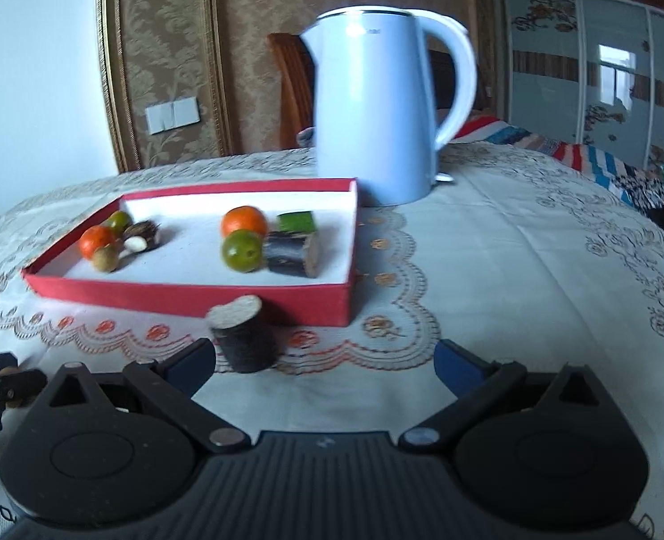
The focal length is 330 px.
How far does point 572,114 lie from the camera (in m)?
2.37

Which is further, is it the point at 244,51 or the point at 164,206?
the point at 244,51

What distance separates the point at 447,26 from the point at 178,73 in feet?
3.04

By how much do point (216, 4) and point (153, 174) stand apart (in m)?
0.78

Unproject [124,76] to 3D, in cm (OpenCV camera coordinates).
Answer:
(-63.5, -58.8, 74.5)

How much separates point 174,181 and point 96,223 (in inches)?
8.23

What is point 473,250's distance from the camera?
27.8 cm

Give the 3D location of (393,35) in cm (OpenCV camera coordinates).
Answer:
(6.8, -25.0, 28.8)

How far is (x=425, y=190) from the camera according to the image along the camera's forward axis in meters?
0.39

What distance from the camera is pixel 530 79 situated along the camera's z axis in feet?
8.32

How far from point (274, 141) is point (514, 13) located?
314.1 centimetres

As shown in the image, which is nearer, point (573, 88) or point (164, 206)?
point (164, 206)

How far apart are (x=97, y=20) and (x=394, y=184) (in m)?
1.04

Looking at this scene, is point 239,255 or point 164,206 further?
point 164,206

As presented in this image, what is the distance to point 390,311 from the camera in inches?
8.68

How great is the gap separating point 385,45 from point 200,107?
89.5 cm

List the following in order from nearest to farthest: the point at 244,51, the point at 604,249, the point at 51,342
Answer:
the point at 51,342 < the point at 604,249 < the point at 244,51

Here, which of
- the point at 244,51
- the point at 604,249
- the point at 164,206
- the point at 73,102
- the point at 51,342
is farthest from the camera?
the point at 244,51

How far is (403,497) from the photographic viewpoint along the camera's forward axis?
42mm

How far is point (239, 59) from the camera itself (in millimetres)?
1023

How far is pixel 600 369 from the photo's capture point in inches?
6.00

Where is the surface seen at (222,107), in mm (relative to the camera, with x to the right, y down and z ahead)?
(-381, -566, 1018)

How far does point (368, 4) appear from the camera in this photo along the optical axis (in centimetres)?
128.0
